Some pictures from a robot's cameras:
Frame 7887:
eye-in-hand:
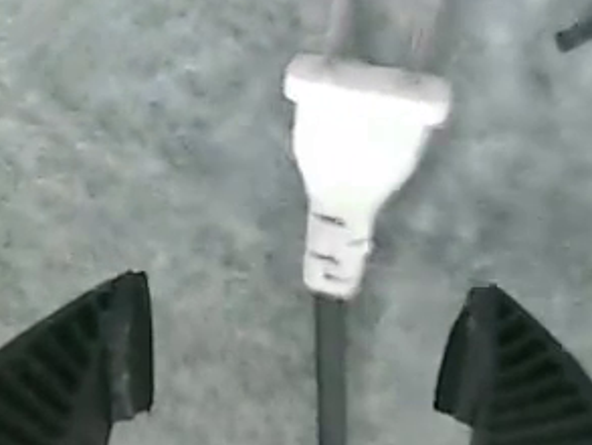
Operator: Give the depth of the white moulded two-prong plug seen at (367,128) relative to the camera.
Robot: 13.7 centimetres
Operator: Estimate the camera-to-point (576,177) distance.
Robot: 15.1 centimetres
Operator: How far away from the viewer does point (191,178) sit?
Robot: 15.9 centimetres
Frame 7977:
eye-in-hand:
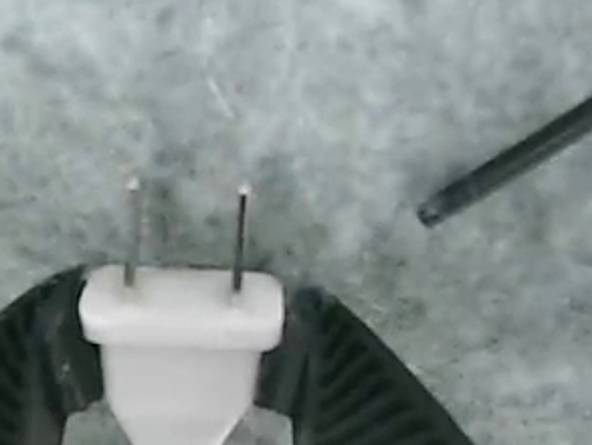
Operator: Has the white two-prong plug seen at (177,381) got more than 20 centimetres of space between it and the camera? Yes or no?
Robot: no
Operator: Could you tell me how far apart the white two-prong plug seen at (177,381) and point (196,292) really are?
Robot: 1.1 centimetres
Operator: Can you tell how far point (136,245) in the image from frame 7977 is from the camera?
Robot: 11.3 centimetres
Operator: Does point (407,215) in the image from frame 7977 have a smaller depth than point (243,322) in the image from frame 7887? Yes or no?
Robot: yes
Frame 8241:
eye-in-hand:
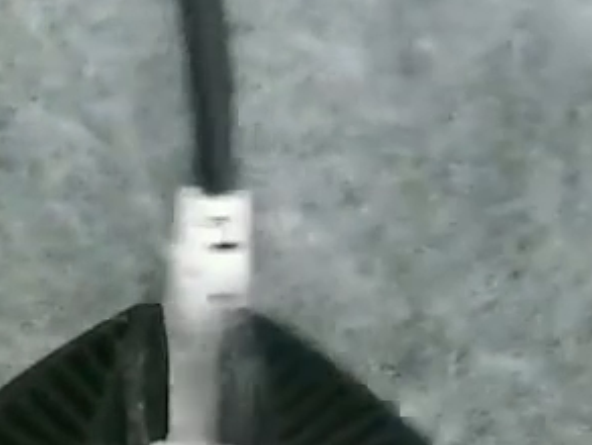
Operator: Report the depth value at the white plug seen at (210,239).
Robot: 12.5 centimetres
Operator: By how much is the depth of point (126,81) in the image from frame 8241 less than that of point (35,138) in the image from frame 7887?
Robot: 4.5 centimetres
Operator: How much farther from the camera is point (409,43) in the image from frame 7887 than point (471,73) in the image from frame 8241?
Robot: 2.2 centimetres
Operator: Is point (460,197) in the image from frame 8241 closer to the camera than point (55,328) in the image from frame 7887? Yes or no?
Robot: no
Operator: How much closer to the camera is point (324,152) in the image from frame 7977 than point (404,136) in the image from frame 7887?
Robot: 2.5 centimetres
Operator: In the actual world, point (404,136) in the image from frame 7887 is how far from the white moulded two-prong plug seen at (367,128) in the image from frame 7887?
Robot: 0.6 centimetres
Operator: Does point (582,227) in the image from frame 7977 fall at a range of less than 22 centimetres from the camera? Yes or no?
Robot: yes
